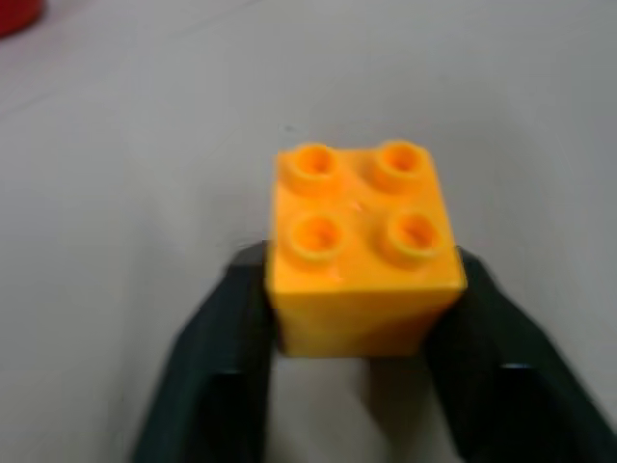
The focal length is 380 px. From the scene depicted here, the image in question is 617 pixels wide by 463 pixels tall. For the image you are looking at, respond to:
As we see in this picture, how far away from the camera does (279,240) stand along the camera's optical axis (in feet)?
0.236

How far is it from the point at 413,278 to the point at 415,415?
3.5cm

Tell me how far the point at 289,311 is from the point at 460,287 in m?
0.031

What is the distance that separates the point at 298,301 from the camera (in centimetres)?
6.9

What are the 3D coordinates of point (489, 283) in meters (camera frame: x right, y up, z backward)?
(0.035, -0.010, -0.074)

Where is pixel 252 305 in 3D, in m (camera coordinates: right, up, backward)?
(-0.010, -0.014, -0.071)

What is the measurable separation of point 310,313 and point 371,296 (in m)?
0.012

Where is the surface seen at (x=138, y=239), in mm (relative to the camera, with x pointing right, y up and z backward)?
(-50, -2, -110)

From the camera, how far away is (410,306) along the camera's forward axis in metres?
0.071

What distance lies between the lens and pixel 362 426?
0.269ft

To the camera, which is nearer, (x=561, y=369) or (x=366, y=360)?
(x=561, y=369)

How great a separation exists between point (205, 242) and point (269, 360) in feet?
0.147

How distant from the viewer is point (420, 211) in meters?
0.069

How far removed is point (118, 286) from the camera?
10.3 cm

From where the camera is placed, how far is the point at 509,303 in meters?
0.069

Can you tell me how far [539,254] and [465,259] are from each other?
38 mm

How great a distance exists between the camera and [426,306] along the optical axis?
0.071m

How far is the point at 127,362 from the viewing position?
0.092m
